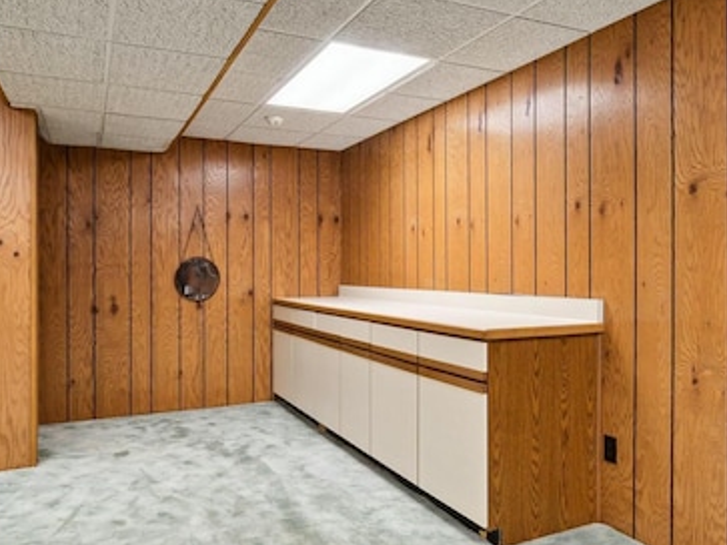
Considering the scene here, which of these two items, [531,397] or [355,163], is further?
[355,163]

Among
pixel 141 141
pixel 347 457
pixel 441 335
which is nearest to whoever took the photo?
pixel 441 335

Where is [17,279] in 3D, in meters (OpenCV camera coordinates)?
(-2.04, 0.05, 3.64)

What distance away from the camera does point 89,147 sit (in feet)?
15.6

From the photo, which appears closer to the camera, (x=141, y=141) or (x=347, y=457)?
(x=347, y=457)

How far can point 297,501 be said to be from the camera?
2944 millimetres

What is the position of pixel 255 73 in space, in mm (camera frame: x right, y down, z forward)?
(-568, -1044, 3306)

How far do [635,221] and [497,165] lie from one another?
40.2 inches

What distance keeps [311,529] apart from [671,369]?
1636 mm

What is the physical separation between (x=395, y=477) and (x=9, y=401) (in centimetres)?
229

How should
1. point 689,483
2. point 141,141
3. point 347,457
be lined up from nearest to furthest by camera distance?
point 689,483 → point 347,457 → point 141,141

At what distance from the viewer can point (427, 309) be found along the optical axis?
148 inches

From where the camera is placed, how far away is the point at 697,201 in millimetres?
2300

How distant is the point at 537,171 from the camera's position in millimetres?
3109

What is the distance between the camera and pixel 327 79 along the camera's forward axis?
11.8ft

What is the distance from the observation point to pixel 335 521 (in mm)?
2707

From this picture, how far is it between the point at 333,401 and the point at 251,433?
665mm

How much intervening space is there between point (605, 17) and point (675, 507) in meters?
1.99

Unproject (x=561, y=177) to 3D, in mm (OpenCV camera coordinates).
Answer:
(947, -449, 2951)

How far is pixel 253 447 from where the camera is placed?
3.85m

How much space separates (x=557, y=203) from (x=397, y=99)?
1314 millimetres

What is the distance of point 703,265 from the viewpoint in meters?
2.27

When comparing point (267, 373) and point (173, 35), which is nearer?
point (173, 35)
